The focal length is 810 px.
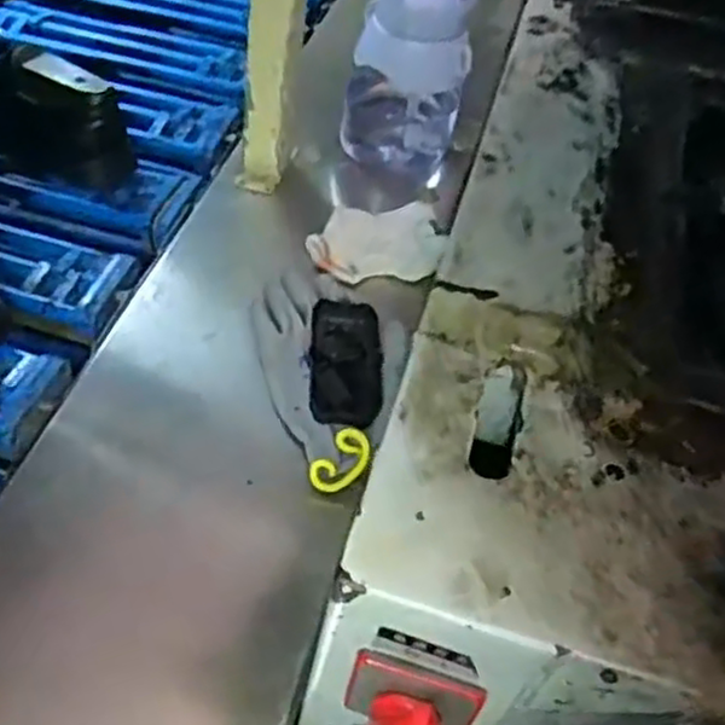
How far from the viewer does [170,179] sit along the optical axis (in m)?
0.841

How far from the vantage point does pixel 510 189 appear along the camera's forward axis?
1.873 feet

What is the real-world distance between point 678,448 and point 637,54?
0.455 m

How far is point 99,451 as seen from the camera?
1.809 feet

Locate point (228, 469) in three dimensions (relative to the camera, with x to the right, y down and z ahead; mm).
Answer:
(-94, 75, 562)

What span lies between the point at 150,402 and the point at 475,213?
263 millimetres

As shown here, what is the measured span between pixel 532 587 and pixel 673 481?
100 mm

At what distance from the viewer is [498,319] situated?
0.473 m

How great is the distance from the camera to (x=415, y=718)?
370 millimetres

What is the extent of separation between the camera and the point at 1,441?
1.904ft

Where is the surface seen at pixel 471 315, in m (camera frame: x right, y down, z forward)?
(0.059, -0.025, 0.472)

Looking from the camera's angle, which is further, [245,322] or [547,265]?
[245,322]

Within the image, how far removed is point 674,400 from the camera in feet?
1.472

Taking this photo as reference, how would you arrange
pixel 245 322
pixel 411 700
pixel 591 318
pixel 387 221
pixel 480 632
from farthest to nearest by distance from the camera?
1. pixel 387 221
2. pixel 245 322
3. pixel 591 318
4. pixel 411 700
5. pixel 480 632

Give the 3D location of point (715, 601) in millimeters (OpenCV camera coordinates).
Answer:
(149, 103, 365)

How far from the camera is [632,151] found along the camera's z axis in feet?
2.033

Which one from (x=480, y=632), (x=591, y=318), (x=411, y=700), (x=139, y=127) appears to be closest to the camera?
(x=480, y=632)

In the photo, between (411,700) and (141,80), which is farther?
(141,80)

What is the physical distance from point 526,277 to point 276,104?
35.2cm

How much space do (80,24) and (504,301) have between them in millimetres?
828

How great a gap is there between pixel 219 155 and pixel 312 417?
413 mm

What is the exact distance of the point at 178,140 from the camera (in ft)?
2.928

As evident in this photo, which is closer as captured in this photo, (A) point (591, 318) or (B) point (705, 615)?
(B) point (705, 615)
